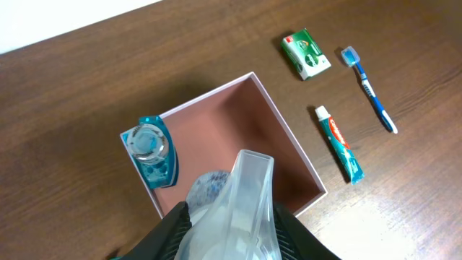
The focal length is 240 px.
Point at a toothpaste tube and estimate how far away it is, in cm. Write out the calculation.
Pixel: (343, 152)
Endpoints: (319, 106), (359, 181)
Span in the image = sqrt((359 - 319)**2 + (181 - 106)**2) = 85 px
Actual span ~ 14.8 cm
Distance = focal length * actual span / span in the image = 240 * 14.8 / 85 = 41.8 cm
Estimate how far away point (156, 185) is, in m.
0.235
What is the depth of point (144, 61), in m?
0.406
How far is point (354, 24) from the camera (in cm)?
51.0
